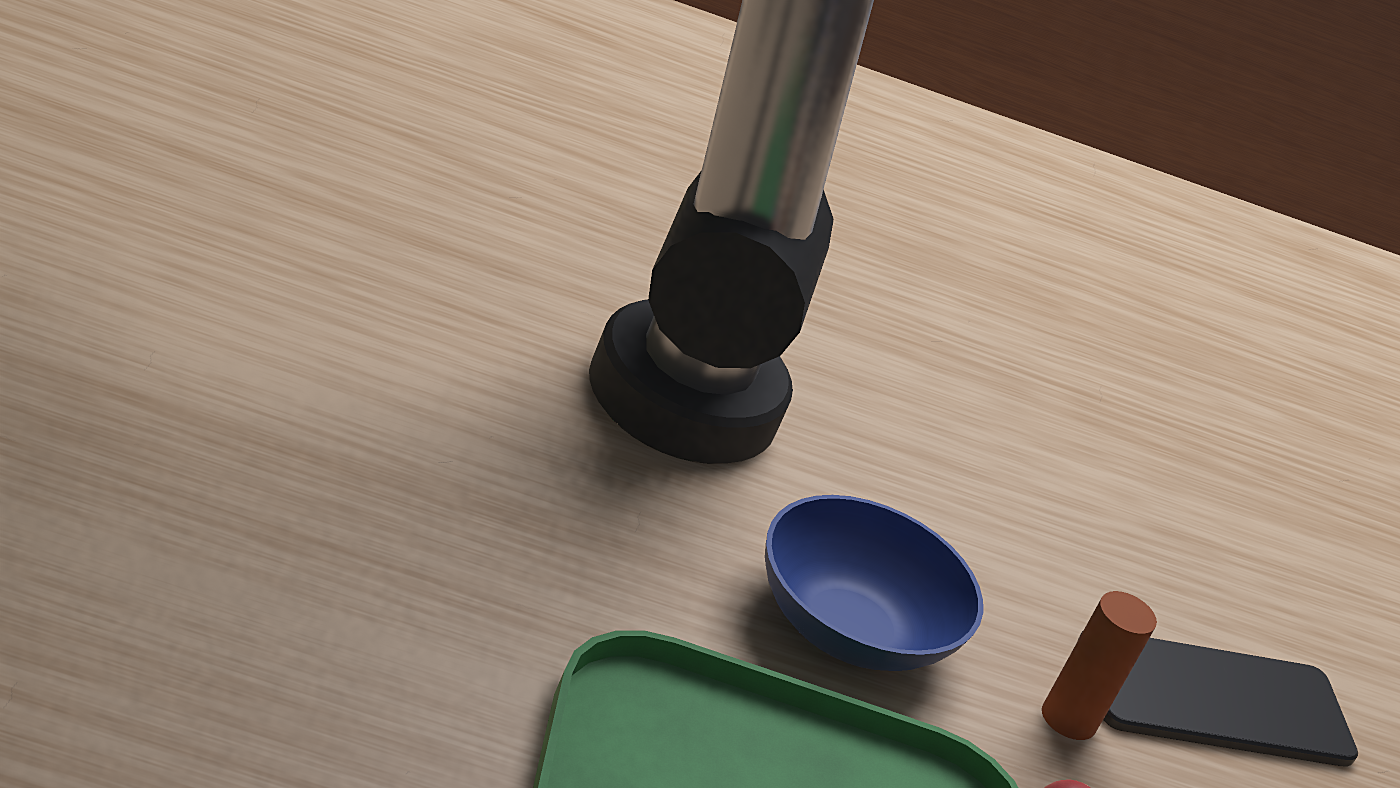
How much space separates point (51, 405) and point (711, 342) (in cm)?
36.3

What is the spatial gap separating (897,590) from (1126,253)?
48.2 cm

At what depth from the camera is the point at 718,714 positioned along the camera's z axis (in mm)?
1616

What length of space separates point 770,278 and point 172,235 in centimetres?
34.9

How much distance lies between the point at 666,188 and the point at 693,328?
0.923 feet

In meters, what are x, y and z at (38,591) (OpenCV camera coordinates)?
(-0.322, 0.096, 1.523)

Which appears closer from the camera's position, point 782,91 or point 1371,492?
point 782,91

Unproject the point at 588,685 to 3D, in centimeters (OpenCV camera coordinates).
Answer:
(-5.7, 14.9, 159.9)

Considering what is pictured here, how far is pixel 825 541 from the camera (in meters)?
1.739

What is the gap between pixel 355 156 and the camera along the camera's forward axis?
1913 millimetres

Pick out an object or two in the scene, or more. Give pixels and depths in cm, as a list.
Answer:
- phone (1233, 703): 176.3 cm
- bowl (870, 583): 174.2 cm

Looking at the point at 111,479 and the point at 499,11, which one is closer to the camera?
the point at 111,479

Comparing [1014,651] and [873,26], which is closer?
[1014,651]

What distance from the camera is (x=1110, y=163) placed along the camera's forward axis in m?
2.230

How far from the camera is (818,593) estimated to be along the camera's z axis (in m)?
1.721

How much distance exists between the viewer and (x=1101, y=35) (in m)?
4.169

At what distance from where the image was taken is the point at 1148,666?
1.763 meters

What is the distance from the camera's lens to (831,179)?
2082 mm
